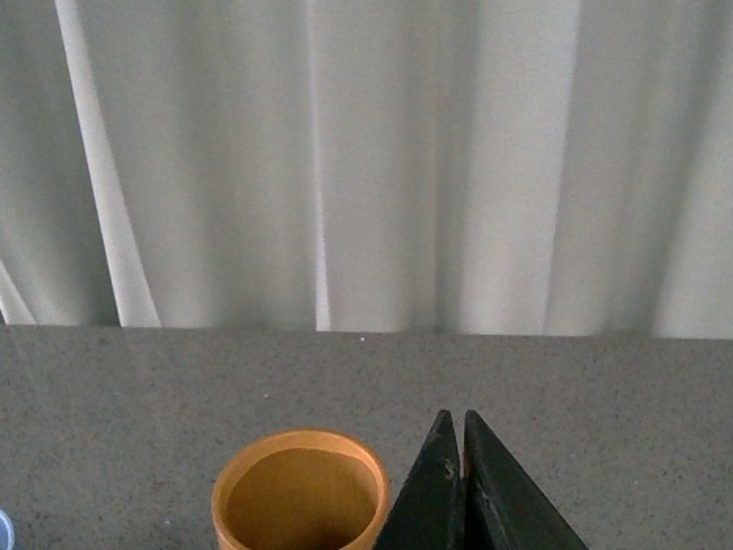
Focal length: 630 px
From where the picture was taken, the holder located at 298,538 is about 340 millimetres away.
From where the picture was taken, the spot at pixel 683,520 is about 413 millimetres away.
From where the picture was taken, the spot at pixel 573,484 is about 444 millimetres away.
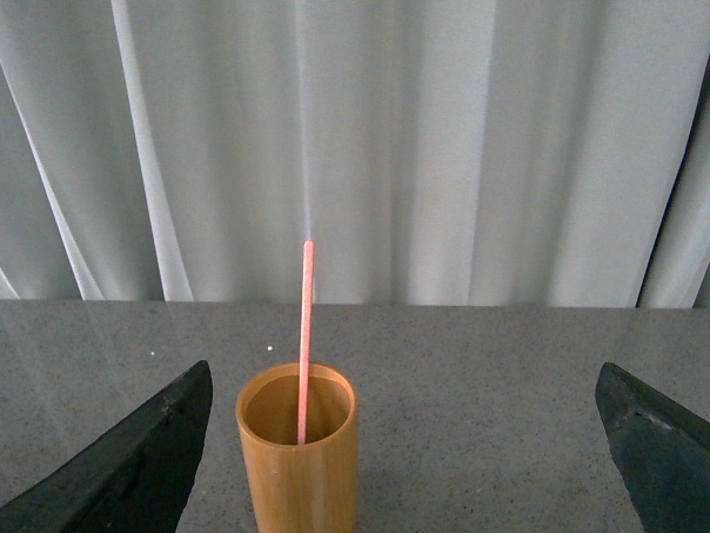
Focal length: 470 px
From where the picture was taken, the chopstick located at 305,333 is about 337 millimetres away.
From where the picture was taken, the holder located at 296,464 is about 285 millimetres away.
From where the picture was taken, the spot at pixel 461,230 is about 580 millimetres away.
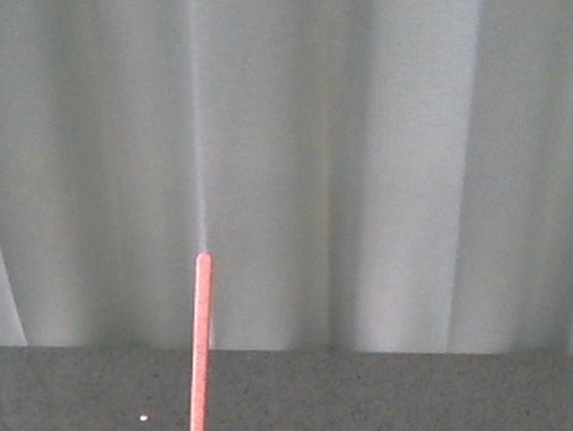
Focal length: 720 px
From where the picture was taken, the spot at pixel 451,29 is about 513 millimetres away.
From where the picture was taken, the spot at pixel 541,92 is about 540 millimetres away.
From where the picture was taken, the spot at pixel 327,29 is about 542 millimetres away.
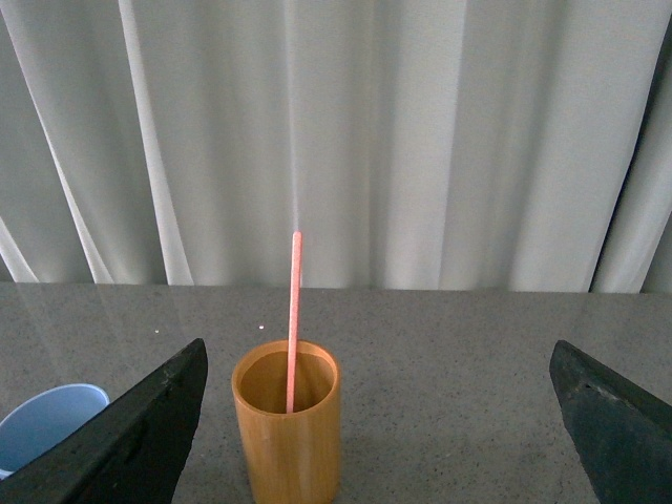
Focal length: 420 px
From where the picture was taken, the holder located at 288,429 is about 286 millimetres away.
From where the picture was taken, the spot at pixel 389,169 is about 567 millimetres away.
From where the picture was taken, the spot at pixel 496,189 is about 568 millimetres away.
